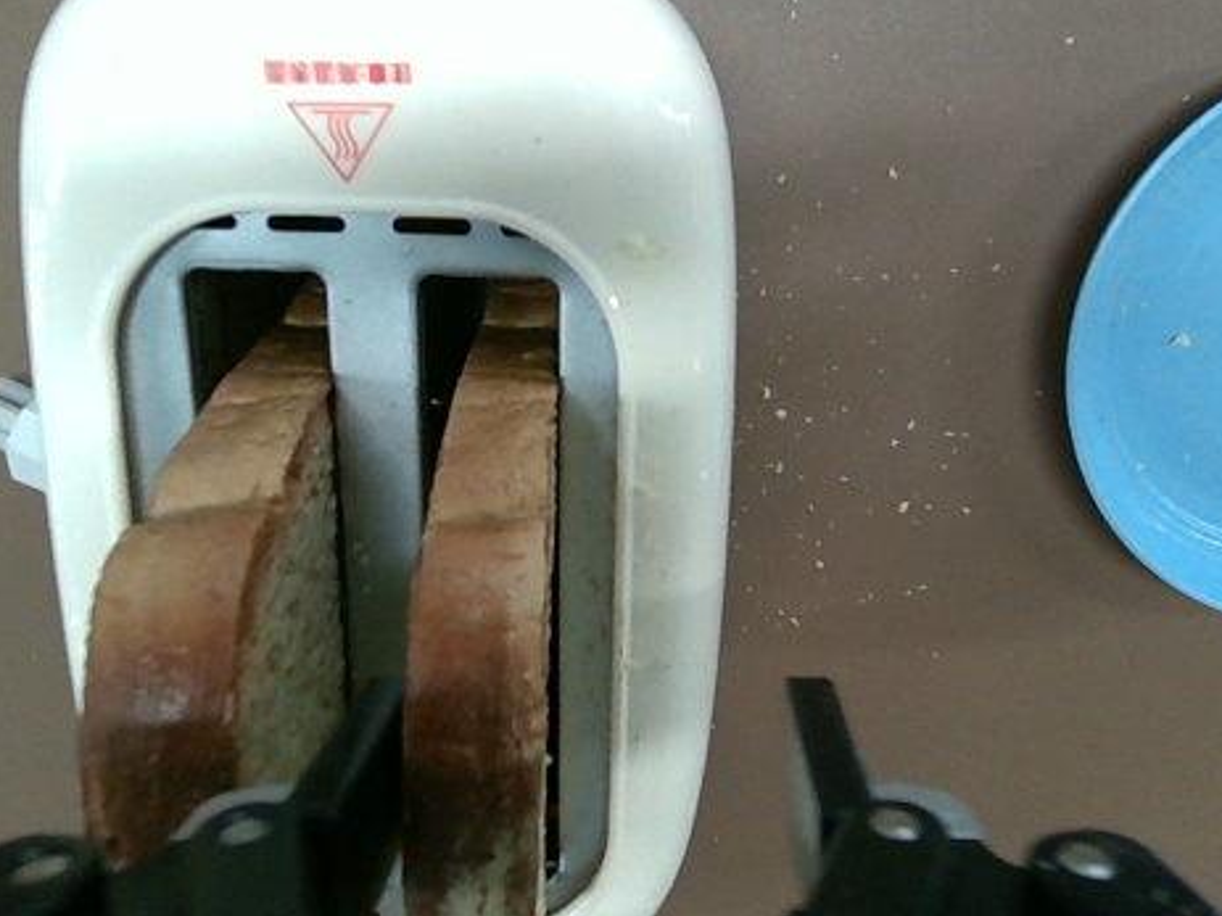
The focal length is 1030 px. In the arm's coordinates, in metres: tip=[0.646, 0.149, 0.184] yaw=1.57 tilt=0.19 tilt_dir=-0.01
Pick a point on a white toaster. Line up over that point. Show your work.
White toaster: pixel (381, 38)
Where the gripper would land: (608, 627)
Error right in the image ≈ -0.034 m
Error up in the image ≈ 0.107 m
Image right, in the arm's axes = (cos(yaw), sin(yaw)) = (cos(1.57), sin(1.57)) = (0.001, 1.000)
Image up, in the arm's axes = (-sin(yaw), cos(yaw)) = (-1.000, 0.001)
Move = error right × image right + error up × image up = -0.034 × (0.001, 1.000) + 0.107 × (-1.000, 0.001) = (-0.107, -0.034) m
Goal = tip + move = (0.646, 0.149) + (-0.107, -0.034) = (0.539, 0.115) m
Length of the move = √((-0.107)² + (-0.034)²) = 0.112 m
Lined up already (within 0.02 m)? 0.112 ≥ 0.02, so no
